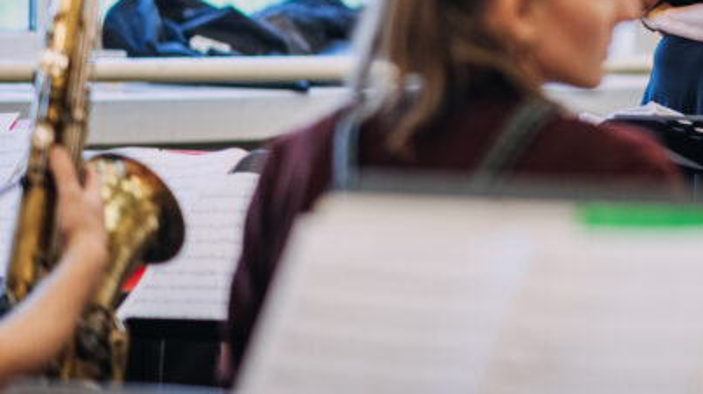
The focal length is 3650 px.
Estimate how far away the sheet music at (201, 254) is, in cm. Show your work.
Opposite edges: (226, 174), (193, 320)
Physical size ~ 18.7 cm
Size in pixels = sqrt((226 - 193)**2 + (320 - 174)**2) = 150 px
Distance = focal length * physical size / size in pixels = 3650 * 18.7 / 150 = 455.0 cm
